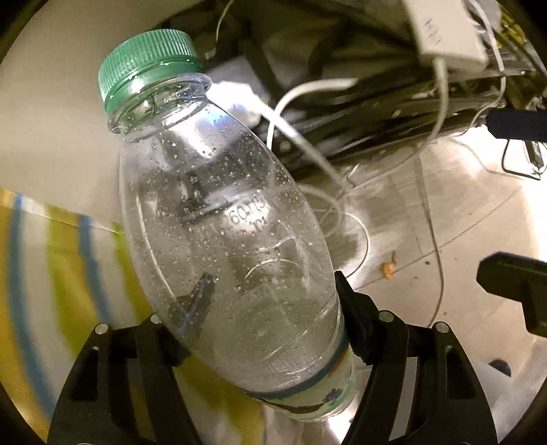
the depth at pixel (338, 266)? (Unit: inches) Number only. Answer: 9.3
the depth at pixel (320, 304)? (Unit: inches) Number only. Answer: 2.7
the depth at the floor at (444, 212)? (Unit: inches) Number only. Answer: 8.2
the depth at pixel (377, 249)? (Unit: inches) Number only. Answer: 9.0
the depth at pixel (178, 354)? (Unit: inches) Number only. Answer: 2.4
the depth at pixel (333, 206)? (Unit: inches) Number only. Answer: 9.7
